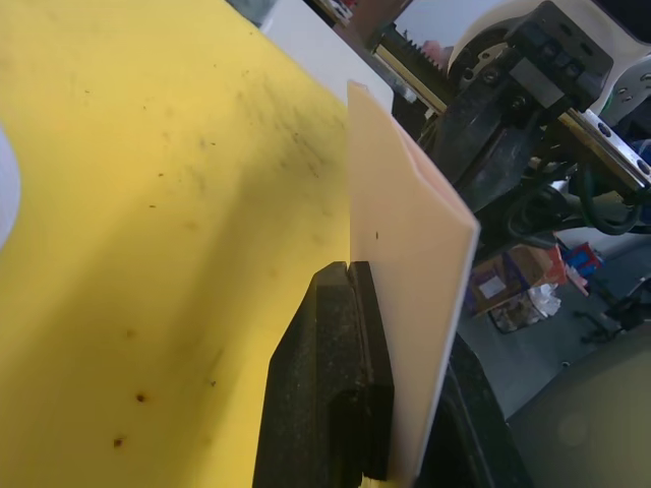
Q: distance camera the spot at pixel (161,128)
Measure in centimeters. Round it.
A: About 21 centimeters
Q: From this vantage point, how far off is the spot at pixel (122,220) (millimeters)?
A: About 167 millimeters
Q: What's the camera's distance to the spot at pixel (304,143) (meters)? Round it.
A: About 0.30 meters
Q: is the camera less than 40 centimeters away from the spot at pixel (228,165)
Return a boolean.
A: True
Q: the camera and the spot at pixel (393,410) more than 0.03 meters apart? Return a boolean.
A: True
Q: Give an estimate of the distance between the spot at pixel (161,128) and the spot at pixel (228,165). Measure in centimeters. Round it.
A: About 4 centimeters
